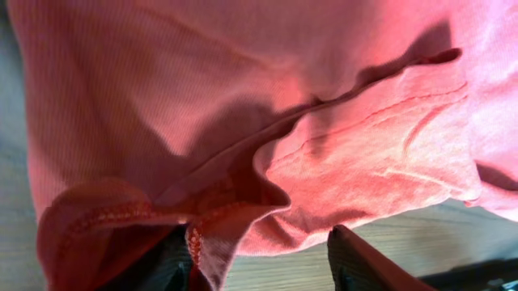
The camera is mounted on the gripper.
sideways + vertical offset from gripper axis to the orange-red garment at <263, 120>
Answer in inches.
To line the gripper up with the orange-red garment at <263, 120> in its own frame, it should move 0.1 inches to the right and 1.6 inches up.

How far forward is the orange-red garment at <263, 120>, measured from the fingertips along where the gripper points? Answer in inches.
In the gripper's forward direction, the gap from the tips to the orange-red garment at <263, 120> measures 0.6 inches.

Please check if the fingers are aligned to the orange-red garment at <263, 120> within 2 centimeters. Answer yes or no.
no

